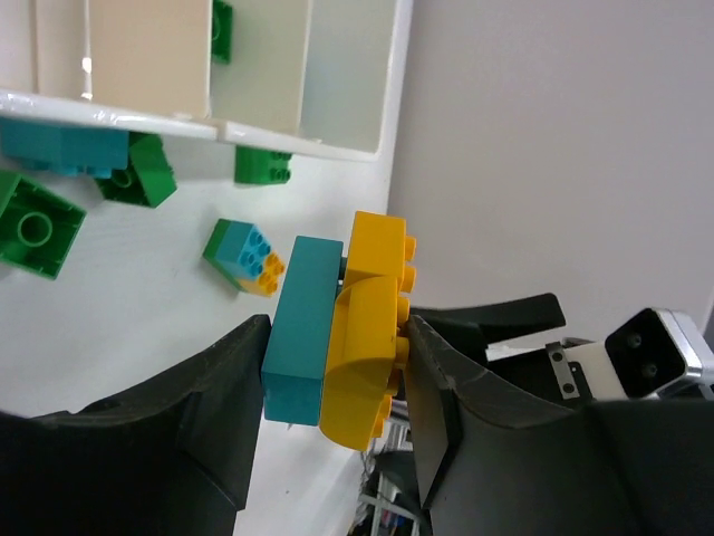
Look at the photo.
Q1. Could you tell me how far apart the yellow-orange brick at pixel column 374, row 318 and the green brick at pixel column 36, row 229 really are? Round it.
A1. 0.14 m

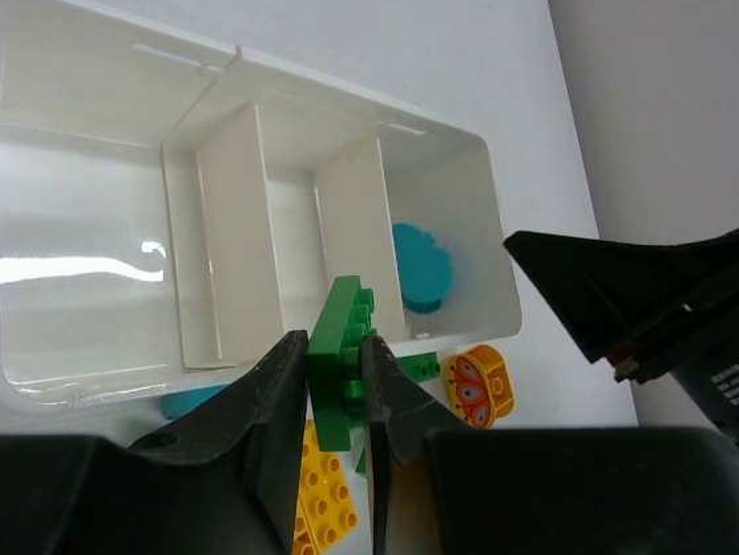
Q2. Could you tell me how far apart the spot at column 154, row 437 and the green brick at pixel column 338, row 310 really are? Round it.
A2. 0.09 m

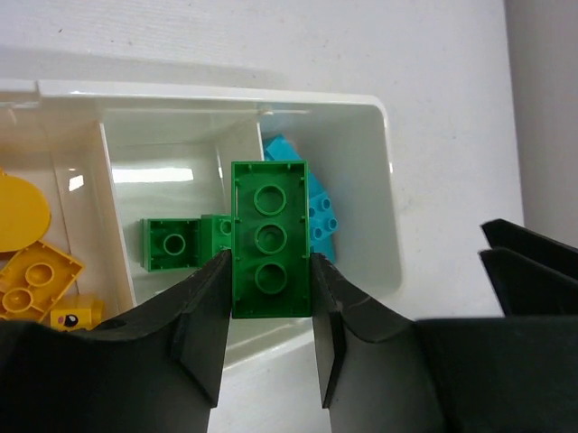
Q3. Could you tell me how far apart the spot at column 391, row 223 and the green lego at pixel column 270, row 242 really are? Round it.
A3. 0.13 m

